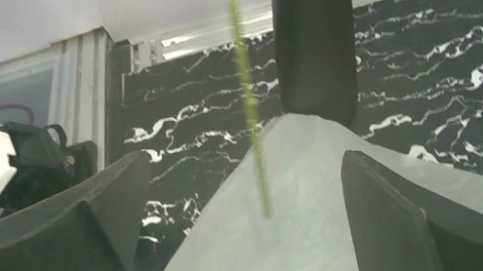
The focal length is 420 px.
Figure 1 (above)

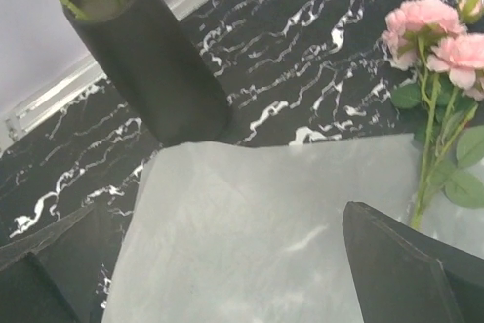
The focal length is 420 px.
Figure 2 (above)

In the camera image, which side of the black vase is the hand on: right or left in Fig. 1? Left.
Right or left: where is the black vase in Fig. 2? Left.
